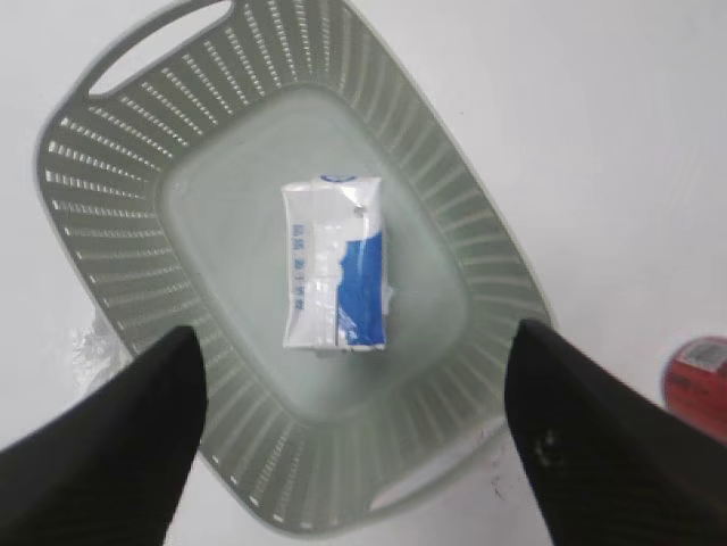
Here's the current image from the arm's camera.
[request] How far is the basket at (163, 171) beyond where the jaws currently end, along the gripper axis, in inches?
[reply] 8 in
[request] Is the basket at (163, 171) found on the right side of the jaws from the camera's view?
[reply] no
